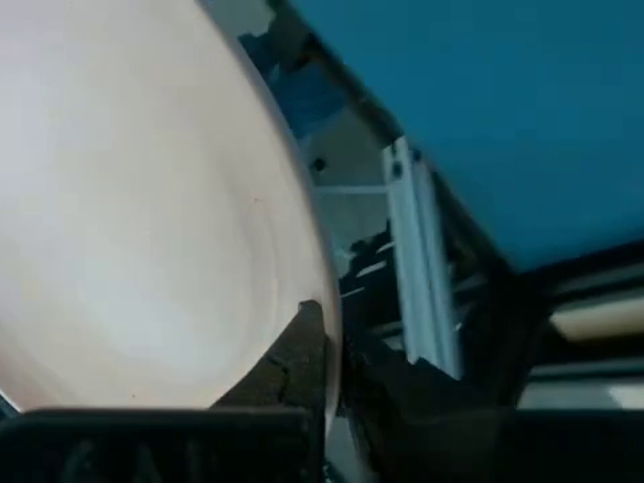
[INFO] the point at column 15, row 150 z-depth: 14.5 cm
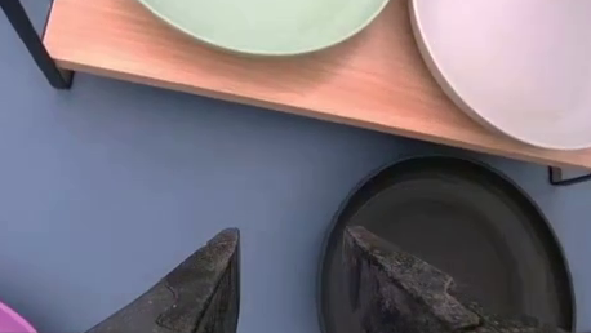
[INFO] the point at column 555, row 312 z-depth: 32.6 cm
